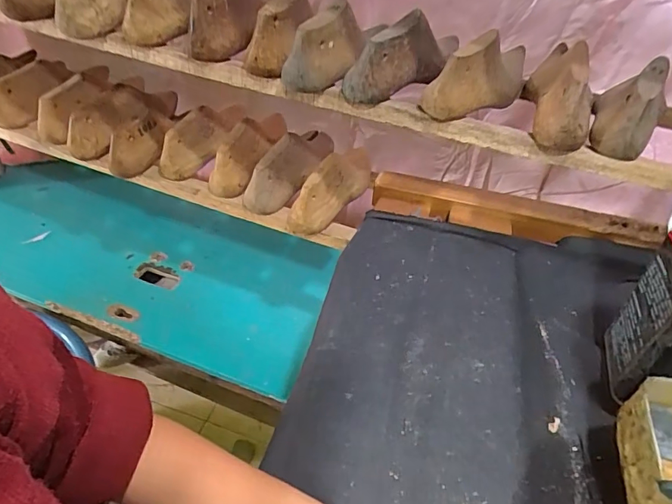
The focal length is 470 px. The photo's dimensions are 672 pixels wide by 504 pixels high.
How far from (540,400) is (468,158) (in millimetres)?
678

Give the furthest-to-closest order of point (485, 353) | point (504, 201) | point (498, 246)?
point (504, 201), point (498, 246), point (485, 353)

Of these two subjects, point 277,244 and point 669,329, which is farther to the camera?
point 277,244

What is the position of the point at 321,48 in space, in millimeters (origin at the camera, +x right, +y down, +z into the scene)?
(-17, -234, 538)

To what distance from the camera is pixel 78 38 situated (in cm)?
59.9

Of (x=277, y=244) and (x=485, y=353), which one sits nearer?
(x=485, y=353)

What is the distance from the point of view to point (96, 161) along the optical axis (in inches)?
29.39

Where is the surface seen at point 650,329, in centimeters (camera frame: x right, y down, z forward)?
(29.4, 7.2, 43.6)

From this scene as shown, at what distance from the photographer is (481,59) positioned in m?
0.513

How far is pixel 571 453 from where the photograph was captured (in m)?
0.465

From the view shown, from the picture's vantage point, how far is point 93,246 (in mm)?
969

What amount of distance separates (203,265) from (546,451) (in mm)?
698

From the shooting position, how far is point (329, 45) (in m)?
0.535

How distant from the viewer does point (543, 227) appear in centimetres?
66.7

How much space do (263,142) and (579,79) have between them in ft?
1.576

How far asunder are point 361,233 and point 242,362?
318 millimetres

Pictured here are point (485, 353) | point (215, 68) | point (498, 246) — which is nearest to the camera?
point (485, 353)

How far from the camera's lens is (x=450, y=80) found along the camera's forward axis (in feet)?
1.595

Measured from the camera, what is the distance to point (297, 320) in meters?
0.862

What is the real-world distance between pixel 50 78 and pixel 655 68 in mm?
915

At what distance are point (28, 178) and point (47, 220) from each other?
20.5cm

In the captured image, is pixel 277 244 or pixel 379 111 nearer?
pixel 379 111

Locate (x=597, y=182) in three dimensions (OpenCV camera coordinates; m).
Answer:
(0.553, -0.148, 0.988)
